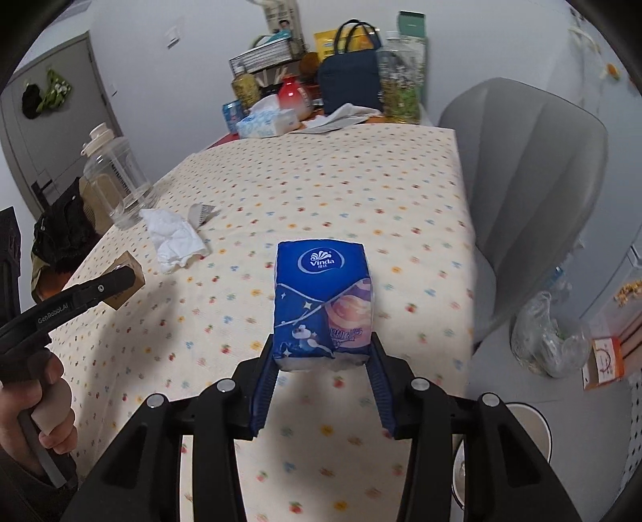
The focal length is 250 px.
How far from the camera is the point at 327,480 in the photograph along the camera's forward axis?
105mm

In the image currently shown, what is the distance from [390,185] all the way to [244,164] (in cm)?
29.3

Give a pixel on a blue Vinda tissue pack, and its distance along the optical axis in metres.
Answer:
(323, 301), 0.119 metres

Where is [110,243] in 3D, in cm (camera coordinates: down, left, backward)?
(-6.8, 44.3, -37.5)

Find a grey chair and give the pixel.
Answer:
[533,176]

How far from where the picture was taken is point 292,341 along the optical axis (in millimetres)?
105

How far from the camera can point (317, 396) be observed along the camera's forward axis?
0.465 feet

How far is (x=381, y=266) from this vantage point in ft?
0.659

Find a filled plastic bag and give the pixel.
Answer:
[547, 341]

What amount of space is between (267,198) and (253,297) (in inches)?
6.38

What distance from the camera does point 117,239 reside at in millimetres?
372

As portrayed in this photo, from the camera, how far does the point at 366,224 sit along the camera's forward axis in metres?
0.239

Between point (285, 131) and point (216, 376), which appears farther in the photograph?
point (285, 131)

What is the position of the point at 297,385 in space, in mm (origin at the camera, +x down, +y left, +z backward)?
(71, 15, -148)

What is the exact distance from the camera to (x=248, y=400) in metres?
0.071

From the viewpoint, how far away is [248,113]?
2.188 feet

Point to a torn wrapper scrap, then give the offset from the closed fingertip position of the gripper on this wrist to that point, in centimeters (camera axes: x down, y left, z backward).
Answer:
(201, 211), offset (-12.1, 15.9, -16.3)

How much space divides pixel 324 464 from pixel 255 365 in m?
0.082

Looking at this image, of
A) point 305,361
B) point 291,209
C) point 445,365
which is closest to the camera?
point 305,361

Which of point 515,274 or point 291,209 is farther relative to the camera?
point 515,274

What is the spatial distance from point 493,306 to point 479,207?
0.263m
